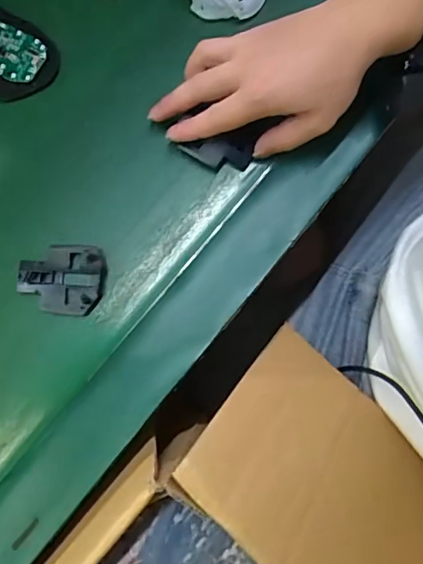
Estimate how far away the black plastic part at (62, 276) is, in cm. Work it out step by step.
Edges: (16, 281), (105, 281)
True span ≈ 7.1 cm
Span in pixels = 105 - 16 = 89 px
Focal length ≈ 500 px
Depth = focal length × true span / span in pixels = 500 × 7.1 / 89 = 39.9 cm
